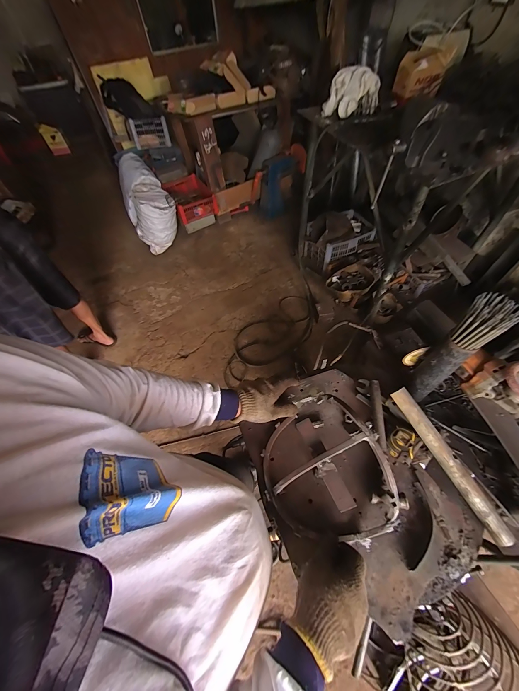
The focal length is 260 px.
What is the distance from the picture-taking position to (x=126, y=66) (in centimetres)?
174.1

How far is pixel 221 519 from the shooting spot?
1.026 ft

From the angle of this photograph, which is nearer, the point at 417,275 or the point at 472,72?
the point at 472,72

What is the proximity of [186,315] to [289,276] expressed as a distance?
2.446ft

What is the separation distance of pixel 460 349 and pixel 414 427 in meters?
0.168

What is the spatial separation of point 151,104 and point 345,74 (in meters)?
1.510

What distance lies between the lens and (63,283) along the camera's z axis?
1189mm

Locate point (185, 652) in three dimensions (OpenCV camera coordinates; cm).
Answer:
(-6.3, 26.2, 23.3)

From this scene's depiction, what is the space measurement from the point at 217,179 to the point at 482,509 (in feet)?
7.243

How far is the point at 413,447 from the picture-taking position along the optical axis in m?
0.494

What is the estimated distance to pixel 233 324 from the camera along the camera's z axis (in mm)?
1667

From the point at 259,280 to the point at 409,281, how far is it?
3.164 ft

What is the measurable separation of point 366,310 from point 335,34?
1.484 m

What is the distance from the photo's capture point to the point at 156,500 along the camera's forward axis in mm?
239

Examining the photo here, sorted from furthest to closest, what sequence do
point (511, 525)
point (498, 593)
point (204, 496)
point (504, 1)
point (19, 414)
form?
point (504, 1)
point (498, 593)
point (511, 525)
point (204, 496)
point (19, 414)

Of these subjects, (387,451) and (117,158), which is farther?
(117,158)

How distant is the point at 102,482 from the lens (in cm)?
21.0

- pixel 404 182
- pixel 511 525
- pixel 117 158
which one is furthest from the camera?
pixel 117 158

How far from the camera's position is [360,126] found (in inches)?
43.38

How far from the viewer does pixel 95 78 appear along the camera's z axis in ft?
5.759

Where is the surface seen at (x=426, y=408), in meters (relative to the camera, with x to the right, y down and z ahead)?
(0.365, 0.136, 0.568)

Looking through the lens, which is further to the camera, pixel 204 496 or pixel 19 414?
pixel 204 496

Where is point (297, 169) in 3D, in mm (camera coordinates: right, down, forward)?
(292, -1344, 1973)
